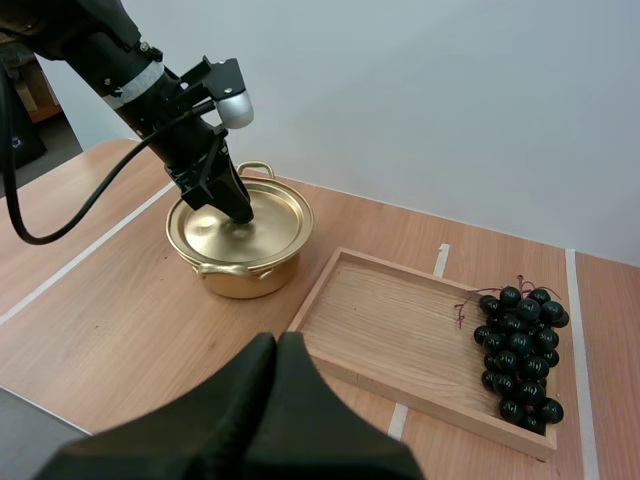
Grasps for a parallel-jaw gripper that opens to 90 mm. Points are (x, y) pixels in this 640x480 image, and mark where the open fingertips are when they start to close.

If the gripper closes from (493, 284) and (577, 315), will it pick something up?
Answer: No

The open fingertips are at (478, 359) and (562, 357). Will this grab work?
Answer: Yes

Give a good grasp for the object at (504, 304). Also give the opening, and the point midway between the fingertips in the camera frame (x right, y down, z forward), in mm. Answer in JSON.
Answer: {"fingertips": [[469, 341], [560, 377]], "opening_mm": 85, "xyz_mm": [187, 113, 376]}

